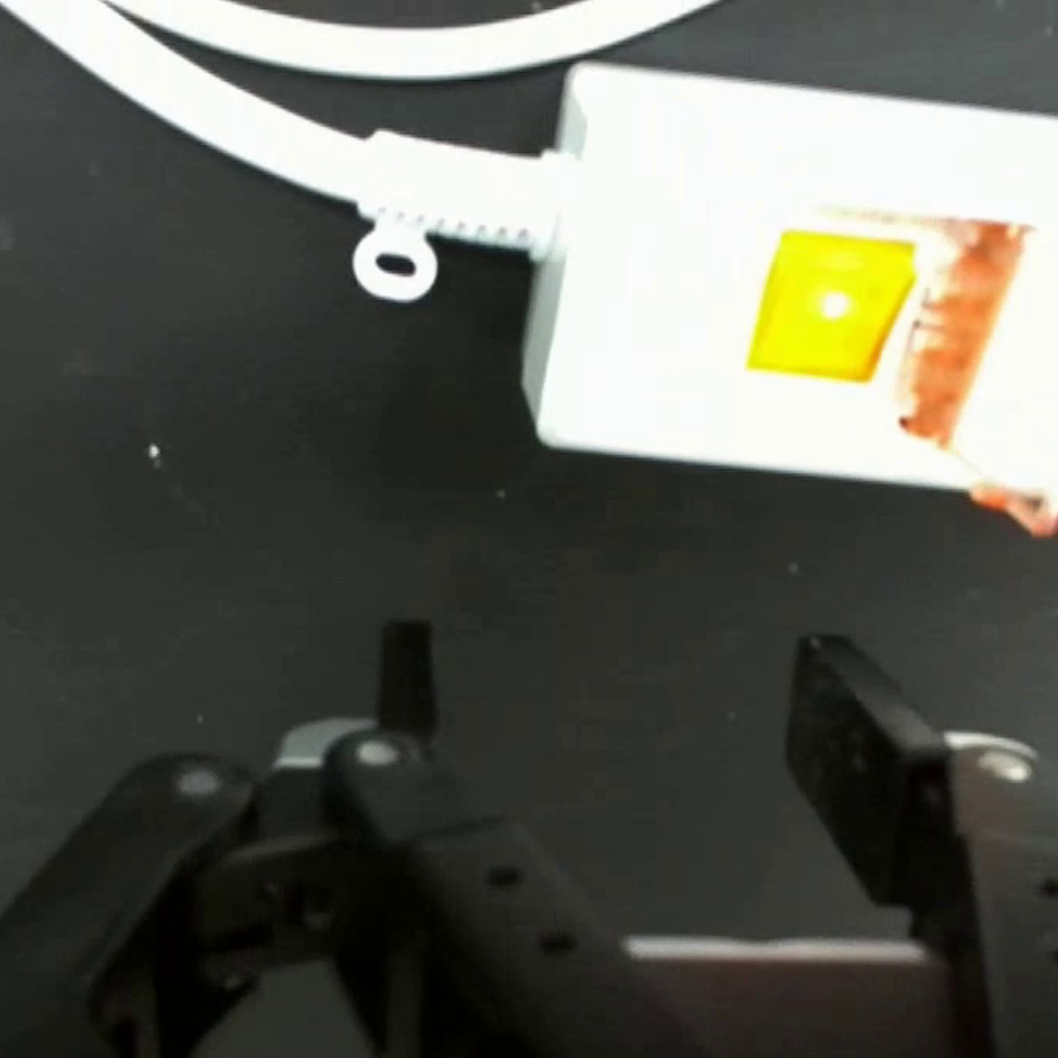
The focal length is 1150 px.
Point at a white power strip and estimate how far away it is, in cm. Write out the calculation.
Location: (674, 352)
Opposite edges: (666, 458), (734, 79)
Apparent size = √((734 − 666)² + (458 − 79)²) = 385 px
True size ≈ 5.8 cm
Depth = focal length × true size ÷ apparent size = 1150 × 5.8 ÷ 385 = 17.3 cm
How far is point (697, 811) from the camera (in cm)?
26.2
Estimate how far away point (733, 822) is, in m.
0.26
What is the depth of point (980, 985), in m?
0.09
